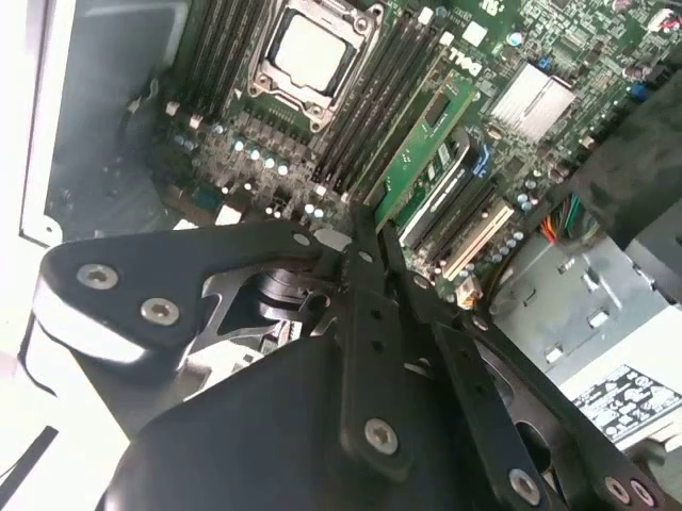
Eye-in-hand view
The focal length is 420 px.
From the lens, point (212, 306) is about 9.7 centimeters away.
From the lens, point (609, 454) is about 9.2 centimeters away.
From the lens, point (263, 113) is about 34.0 centimeters away.
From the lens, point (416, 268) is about 40.4 centimeters away.
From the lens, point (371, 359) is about 8.1 centimeters away.
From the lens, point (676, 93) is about 26.1 centimeters away.
